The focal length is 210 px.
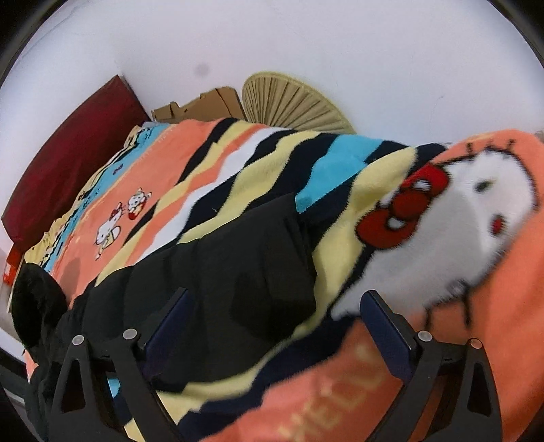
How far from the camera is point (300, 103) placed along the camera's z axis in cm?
32.9

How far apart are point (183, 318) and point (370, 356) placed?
0.10 metres

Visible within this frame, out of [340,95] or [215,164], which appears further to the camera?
[215,164]

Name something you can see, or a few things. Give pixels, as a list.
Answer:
- blanket [442, 381]

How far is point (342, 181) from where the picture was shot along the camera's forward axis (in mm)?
199

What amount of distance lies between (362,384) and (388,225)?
0.373 ft

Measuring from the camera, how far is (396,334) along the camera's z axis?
6.9cm

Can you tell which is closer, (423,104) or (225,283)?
(225,283)

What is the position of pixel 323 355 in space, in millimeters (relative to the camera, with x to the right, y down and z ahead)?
(30, 78, 114)

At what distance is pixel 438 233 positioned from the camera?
105mm

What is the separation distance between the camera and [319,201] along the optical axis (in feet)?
0.66

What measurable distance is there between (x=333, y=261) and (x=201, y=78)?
647 millimetres

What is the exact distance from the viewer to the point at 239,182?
0.883 feet

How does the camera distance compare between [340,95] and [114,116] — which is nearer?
[340,95]

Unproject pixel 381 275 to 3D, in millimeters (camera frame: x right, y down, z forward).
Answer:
(71, 30, 128)

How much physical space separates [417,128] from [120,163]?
123.3cm

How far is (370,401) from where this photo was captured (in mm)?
80

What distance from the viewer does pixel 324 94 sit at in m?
0.30
